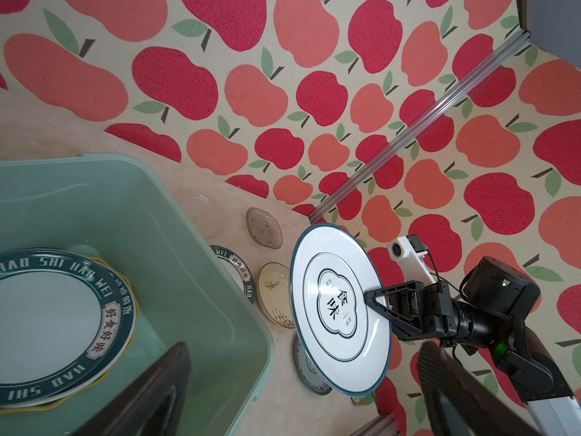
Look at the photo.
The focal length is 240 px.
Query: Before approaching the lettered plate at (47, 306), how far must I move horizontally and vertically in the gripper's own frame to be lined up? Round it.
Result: Left: 34 centimeters and down: 16 centimeters.
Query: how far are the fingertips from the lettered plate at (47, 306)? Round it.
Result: 42 centimeters.
